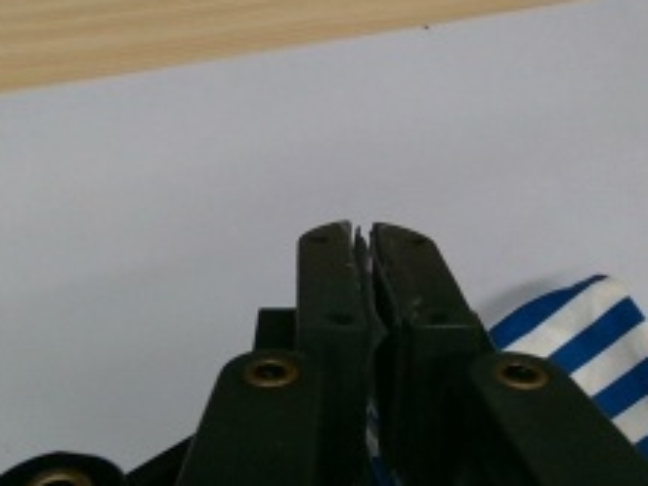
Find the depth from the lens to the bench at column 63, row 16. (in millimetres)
294 millimetres
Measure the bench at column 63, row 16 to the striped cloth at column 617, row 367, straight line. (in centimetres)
27.3 centimetres
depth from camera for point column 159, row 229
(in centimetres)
22.9 centimetres
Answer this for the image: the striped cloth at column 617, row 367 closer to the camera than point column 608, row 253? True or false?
true
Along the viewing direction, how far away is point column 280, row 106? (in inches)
10.3 inches
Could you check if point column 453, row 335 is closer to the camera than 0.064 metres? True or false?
false
